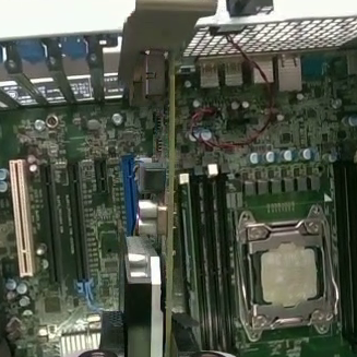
Prompt: Find the depth of pixel (157, 65). Measure in mm. Format: JSON
Response: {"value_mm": 139}

Prompt: For this image, determine the depth of pixel (93, 139). Measure in mm. Format: JSON
Response: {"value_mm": 321}

Prompt: How far off is the motherboard at (290, 142) from whoever took this picture (mm)? Format: JSON
Response: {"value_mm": 345}

Prompt: Report the point-to-point distance between the gpu at (146, 284) and the motherboard at (290, 142). Measure in mm. Format: JSON
Response: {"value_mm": 245}

Prompt: What's the camera depth reading for the gpu at (146, 284) (mm)? Format: JSON
Response: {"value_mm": 127}

Prompt: which is nearer, pixel (41, 117) or pixel (54, 20)
Format: JSON
Response: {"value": "pixel (54, 20)"}

